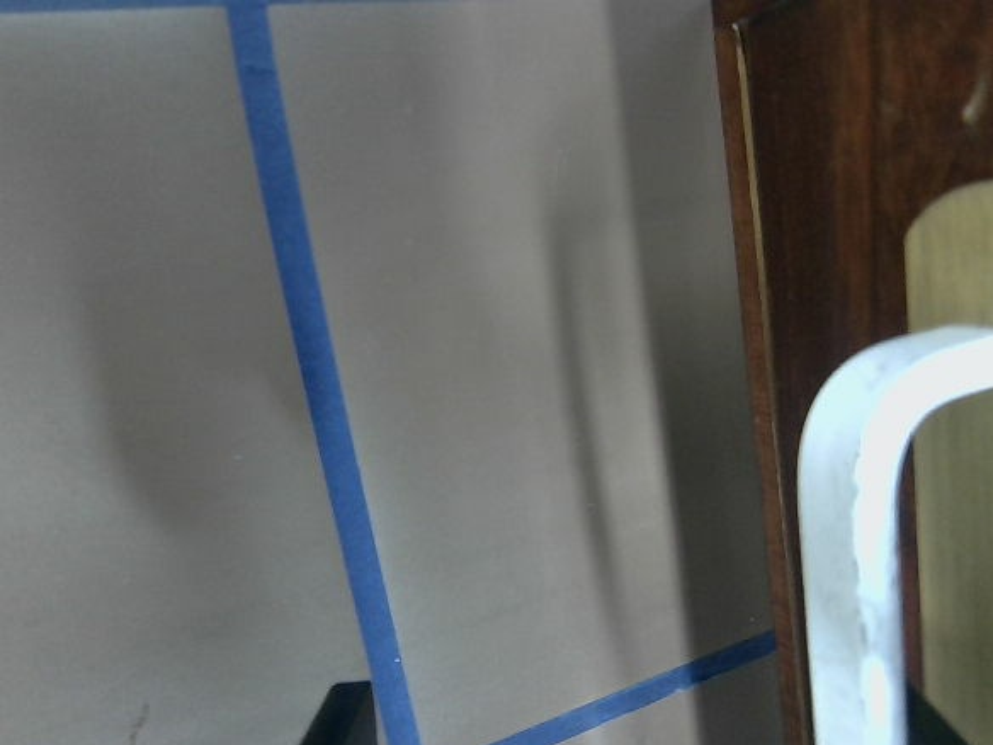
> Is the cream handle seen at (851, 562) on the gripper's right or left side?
Right
